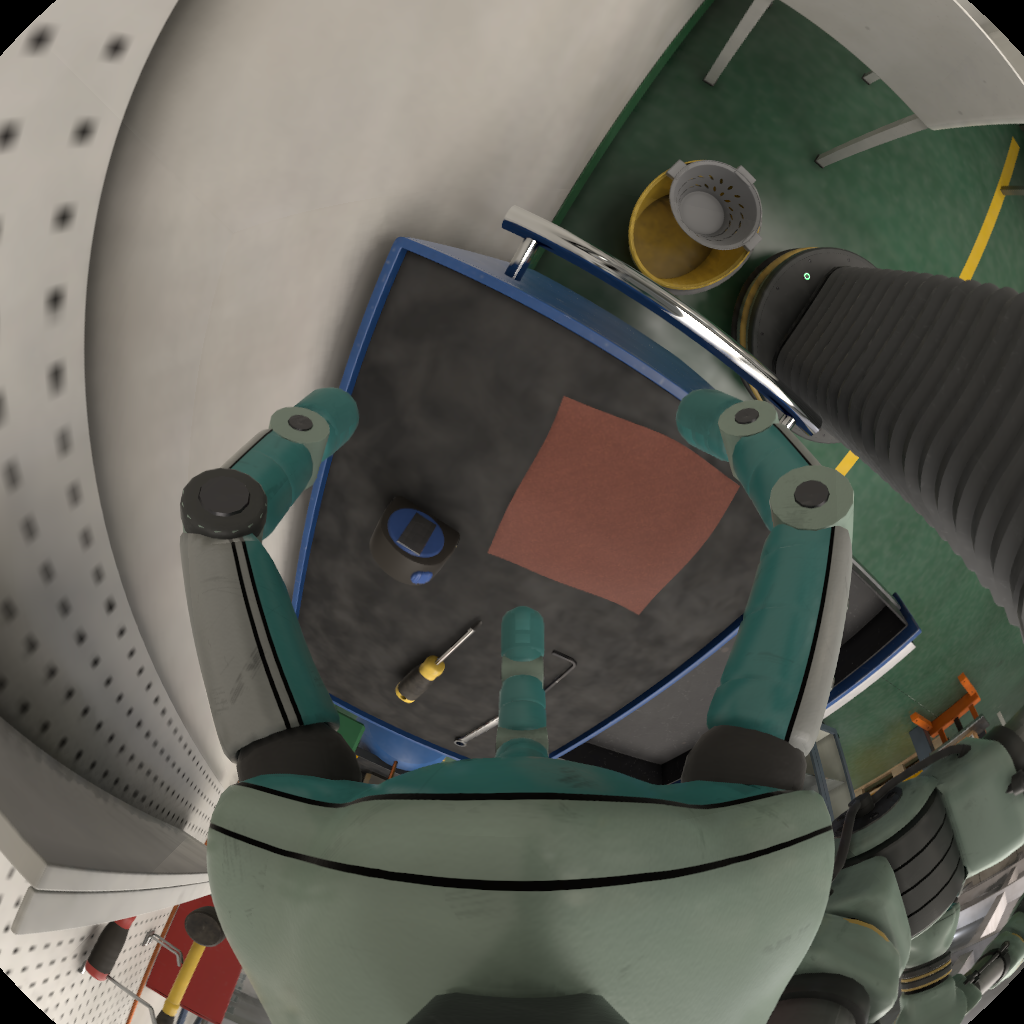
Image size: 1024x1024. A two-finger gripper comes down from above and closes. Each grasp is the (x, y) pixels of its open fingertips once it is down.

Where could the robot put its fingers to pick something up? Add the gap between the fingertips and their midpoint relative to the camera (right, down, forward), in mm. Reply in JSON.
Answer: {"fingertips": [[370, 514], [451, 570]], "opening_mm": 87, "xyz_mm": [-89, 27, 355]}

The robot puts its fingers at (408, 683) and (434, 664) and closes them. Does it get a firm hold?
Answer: No

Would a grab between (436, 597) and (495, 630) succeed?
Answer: No

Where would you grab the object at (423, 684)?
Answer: [[423, 648], [454, 666]]

